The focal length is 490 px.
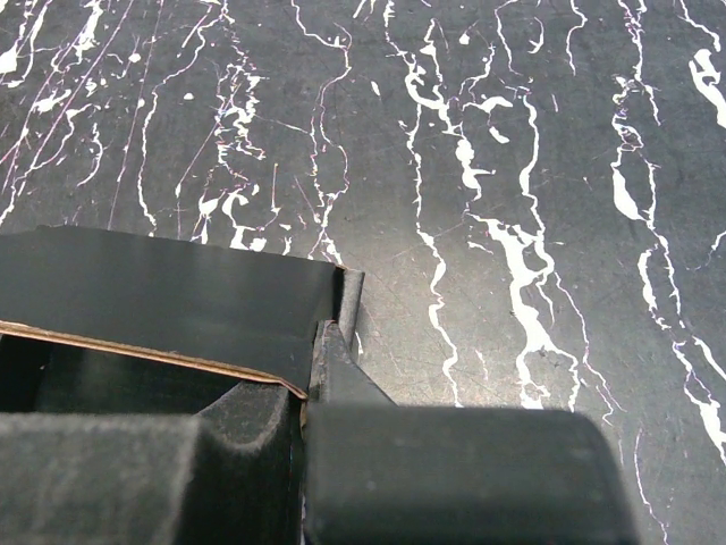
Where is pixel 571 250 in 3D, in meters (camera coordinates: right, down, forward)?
(0.091, -0.010, 0.221)

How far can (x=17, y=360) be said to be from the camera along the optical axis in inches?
6.91

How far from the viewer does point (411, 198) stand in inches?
9.23

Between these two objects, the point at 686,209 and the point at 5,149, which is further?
the point at 5,149

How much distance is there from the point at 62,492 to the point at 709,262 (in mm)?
251

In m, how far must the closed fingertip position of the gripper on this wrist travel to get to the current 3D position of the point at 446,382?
0.074

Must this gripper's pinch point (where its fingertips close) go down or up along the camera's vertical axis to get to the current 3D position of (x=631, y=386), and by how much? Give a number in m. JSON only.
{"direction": "down", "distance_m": 0.026}

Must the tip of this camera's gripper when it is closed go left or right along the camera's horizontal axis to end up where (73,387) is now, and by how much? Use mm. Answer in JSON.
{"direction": "left", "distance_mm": 100}

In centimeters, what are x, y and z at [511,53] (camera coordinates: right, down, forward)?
(8.0, -11.8, 27.0)

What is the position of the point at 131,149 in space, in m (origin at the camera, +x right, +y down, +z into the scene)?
(-0.122, -0.065, 0.253)

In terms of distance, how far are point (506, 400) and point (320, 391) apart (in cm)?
12.5

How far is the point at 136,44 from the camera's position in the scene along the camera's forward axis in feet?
0.932

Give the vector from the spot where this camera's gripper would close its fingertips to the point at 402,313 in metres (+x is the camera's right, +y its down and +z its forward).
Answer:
(0.032, -0.001, 0.063)

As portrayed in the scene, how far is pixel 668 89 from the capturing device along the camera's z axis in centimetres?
25.6

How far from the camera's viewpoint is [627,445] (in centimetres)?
18.7

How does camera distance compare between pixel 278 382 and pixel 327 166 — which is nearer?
pixel 278 382

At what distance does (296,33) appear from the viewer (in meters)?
0.283

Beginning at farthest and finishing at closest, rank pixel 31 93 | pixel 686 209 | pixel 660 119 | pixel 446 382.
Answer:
pixel 31 93 → pixel 660 119 → pixel 686 209 → pixel 446 382

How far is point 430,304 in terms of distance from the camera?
212mm

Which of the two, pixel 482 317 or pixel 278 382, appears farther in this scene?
pixel 482 317

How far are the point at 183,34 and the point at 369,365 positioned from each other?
226 mm

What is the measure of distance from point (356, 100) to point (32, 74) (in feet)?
0.635

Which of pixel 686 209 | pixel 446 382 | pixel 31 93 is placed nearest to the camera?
pixel 446 382

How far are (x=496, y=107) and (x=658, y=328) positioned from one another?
0.425ft

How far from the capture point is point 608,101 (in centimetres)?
25.4

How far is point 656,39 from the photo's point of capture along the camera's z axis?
0.886ft

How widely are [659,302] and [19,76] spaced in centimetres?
35.6
